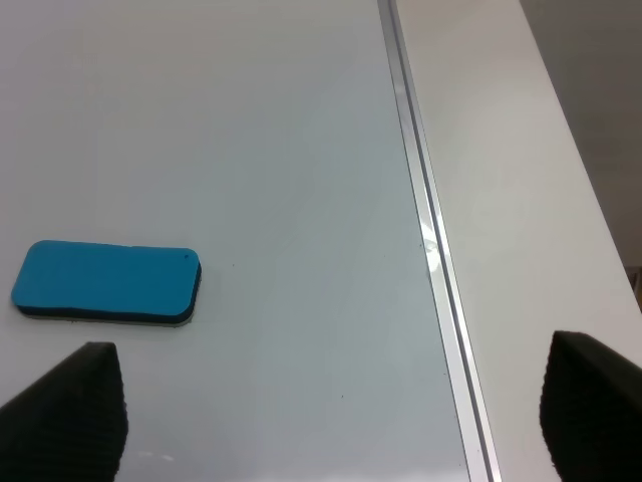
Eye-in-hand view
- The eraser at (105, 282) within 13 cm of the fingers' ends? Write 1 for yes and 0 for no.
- 0
